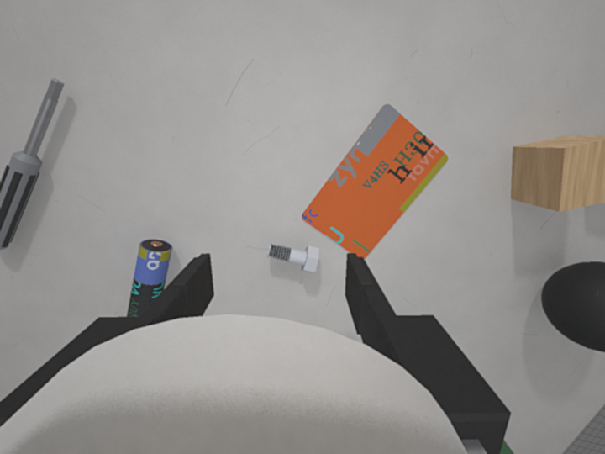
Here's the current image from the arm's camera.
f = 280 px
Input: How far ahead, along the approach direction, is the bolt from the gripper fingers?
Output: 3.4 centimeters
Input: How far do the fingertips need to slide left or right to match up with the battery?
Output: 8.0 centimeters left
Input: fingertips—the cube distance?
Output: 15.7 centimeters
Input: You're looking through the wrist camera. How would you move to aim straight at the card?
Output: 5.8 centimeters right, 4.0 centimeters up
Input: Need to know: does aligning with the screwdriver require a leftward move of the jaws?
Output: yep
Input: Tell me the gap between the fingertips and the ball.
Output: 18.2 centimeters
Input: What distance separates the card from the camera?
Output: 17.4 centimeters
